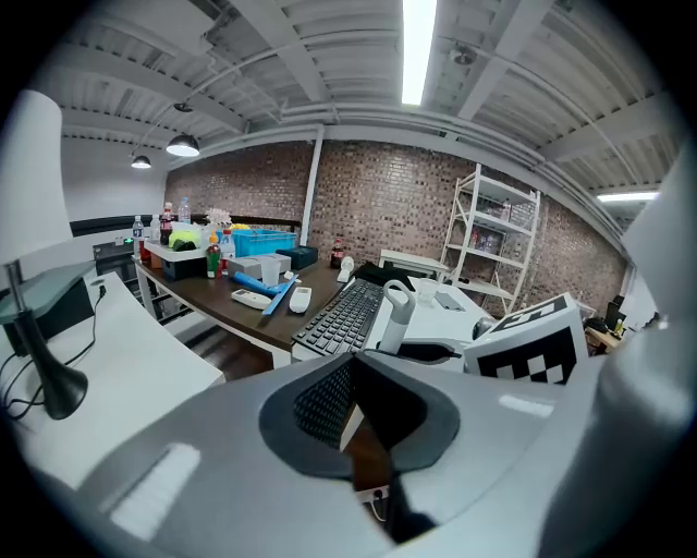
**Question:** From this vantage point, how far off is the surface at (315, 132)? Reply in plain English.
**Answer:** Depth: 2.05 metres.

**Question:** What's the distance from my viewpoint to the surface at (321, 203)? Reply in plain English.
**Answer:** It's about 2.34 metres away.

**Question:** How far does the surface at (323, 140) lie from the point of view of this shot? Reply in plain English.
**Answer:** Roughly 2.10 metres from the viewpoint.

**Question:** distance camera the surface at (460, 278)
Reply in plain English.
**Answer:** 1.78 metres, roughly.

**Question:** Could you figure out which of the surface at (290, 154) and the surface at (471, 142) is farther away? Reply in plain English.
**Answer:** The surface at (290, 154), it's more distant.

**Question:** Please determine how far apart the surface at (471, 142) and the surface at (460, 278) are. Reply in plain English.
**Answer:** roughly 2.04 metres

